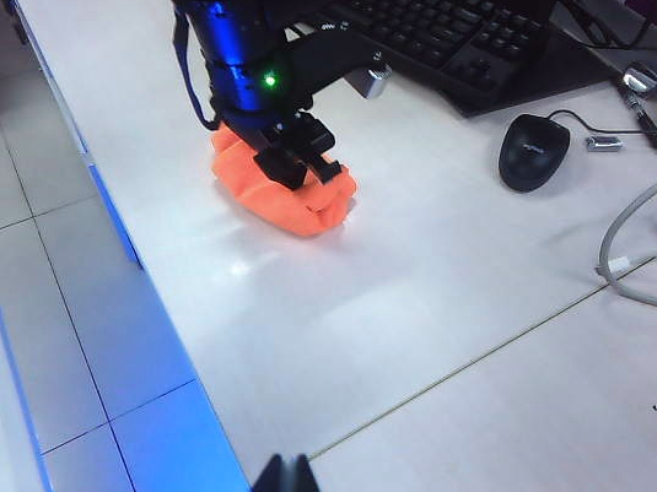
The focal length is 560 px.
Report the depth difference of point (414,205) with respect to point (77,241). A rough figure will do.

-36 inches

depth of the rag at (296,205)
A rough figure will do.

19 inches

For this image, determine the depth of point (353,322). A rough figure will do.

18 inches

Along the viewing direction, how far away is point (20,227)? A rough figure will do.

58 inches

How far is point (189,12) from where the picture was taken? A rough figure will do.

13 inches

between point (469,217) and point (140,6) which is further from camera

point (140,6)

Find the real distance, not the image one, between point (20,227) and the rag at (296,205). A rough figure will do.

49 inches

